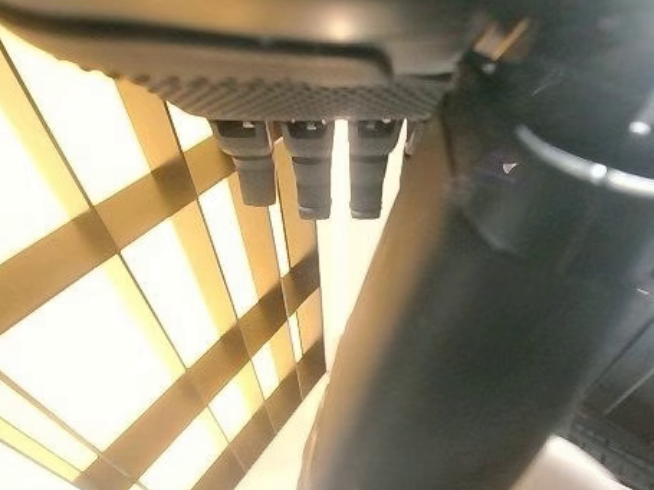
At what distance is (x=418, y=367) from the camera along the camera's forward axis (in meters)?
0.063

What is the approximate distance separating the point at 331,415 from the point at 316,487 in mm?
19

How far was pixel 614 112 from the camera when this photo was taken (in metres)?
0.051

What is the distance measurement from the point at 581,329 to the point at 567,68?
33 mm

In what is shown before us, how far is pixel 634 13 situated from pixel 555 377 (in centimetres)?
4.6

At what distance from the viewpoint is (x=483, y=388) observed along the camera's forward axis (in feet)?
0.203

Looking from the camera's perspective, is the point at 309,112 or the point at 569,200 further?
the point at 309,112

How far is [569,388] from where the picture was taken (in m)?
0.062

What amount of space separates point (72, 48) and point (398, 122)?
0.233 feet

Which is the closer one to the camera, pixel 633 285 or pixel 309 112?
pixel 633 285

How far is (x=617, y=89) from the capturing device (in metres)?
0.050

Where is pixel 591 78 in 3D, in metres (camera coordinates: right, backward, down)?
(0.031, -0.050, -0.020)

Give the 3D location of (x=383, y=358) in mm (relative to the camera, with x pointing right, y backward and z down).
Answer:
(8, -65, 17)

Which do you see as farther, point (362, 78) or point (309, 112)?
point (309, 112)

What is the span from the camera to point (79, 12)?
0.052 metres

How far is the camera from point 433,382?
0.063 m

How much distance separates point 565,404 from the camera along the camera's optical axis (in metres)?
0.065

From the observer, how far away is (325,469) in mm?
81

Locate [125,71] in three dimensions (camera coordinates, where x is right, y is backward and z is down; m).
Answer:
(-0.028, -0.066, -0.025)

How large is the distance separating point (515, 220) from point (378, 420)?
0.128 ft

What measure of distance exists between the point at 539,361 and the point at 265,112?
0.209 feet
